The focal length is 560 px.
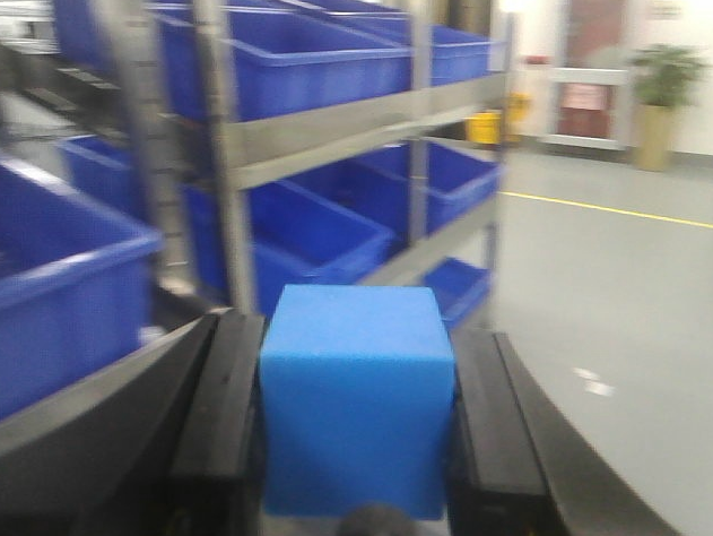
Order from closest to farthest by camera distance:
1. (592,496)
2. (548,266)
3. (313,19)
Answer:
(592,496)
(313,19)
(548,266)

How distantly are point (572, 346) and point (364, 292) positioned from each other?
2.287 m

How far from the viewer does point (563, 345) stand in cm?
223.5

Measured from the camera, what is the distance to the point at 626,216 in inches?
143.40

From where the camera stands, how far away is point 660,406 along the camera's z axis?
1.903 meters

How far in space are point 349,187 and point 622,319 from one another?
1.470m

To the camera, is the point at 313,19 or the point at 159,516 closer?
the point at 159,516

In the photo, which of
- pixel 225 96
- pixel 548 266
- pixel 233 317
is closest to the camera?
pixel 233 317

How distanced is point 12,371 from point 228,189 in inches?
17.18

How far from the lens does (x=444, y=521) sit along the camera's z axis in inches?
4.24

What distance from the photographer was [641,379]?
2037 millimetres

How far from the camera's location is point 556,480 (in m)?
0.074

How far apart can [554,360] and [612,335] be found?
13.61 inches

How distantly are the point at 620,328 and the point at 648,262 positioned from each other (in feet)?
2.598

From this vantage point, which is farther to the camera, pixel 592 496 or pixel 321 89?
pixel 321 89

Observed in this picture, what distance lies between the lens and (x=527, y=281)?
2759mm

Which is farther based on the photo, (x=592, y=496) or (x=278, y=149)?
(x=278, y=149)

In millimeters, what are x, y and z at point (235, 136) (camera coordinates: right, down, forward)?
(-192, -209, 873)

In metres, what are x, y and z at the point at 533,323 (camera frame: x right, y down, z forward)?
(0.744, 0.233, 2.385)

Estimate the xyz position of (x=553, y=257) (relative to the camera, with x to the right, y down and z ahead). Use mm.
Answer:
(1052, -60, 3028)

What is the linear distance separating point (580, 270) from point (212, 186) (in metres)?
2.411

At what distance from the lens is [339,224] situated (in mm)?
1316

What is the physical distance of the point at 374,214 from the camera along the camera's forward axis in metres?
1.553
